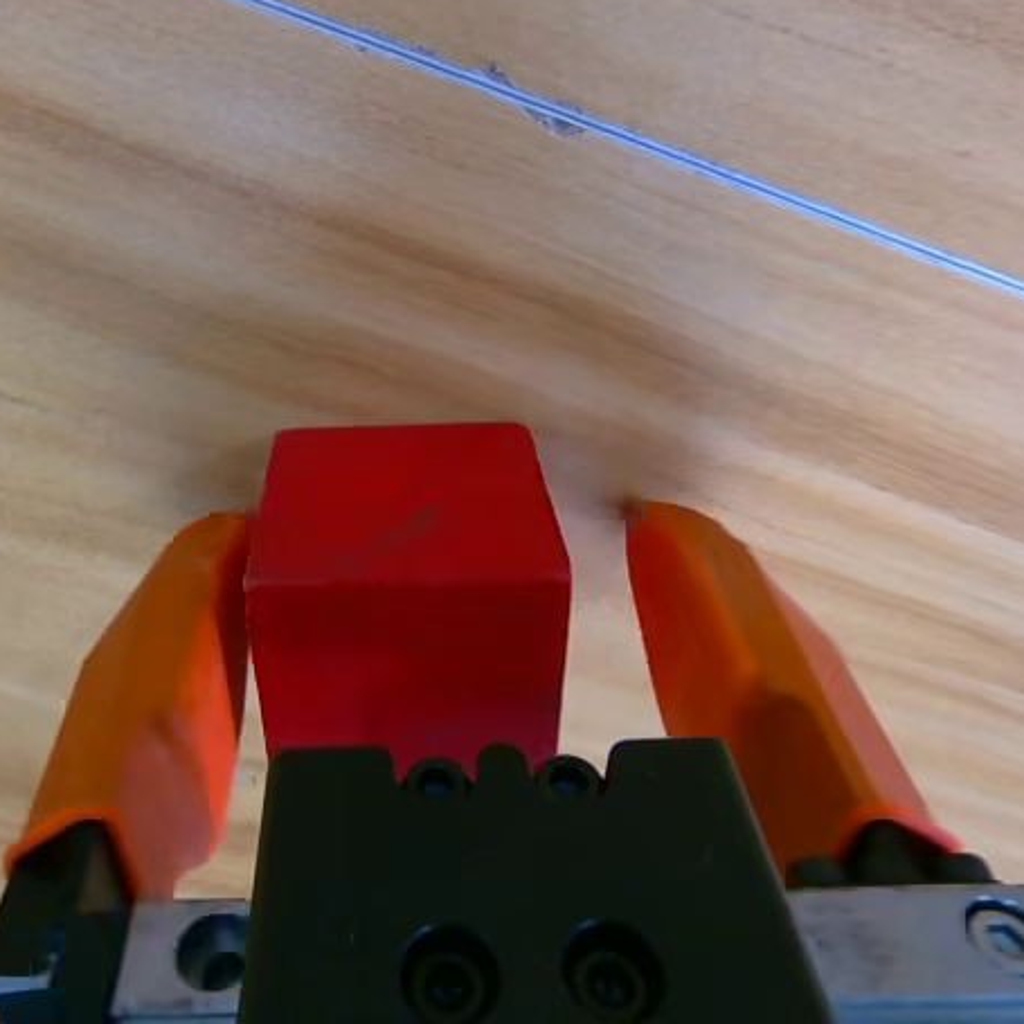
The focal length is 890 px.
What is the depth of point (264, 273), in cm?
12.7
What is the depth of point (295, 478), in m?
0.124
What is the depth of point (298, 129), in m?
0.117
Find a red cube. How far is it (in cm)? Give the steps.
Location: (406, 584)
Edge pixels: (246, 604), (568, 594)
Span in the image = √((568 − 246)² + (604 − 594)²) = 322 px
Physical span ≈ 3.8 cm
Depth = focal length × physical span / span in the image = 890 × 3.8 / 322 = 10.5 cm
